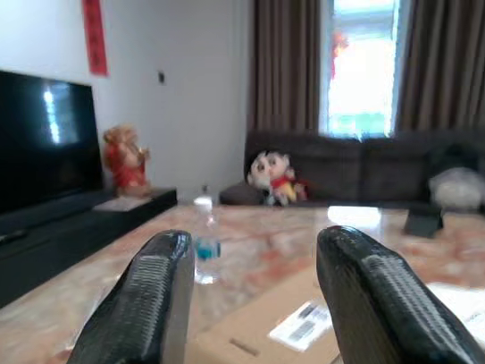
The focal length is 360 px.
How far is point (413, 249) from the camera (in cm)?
72.8
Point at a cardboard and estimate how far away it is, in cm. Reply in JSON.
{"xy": [236, 362], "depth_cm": 36.8}
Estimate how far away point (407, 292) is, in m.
0.063
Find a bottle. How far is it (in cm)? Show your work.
Position in the image: (205, 234)
Edge pixels: (194, 234), (217, 234)
Apparent size = 217 - 194 = 23 px
True size ≈ 3.7 cm
Distance = focal length · true size / apparent size = 360 · 3.7 / 23 = 57.9 cm
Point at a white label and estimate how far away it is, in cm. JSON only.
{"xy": [309, 322], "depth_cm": 44.8}
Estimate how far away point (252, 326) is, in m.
0.438
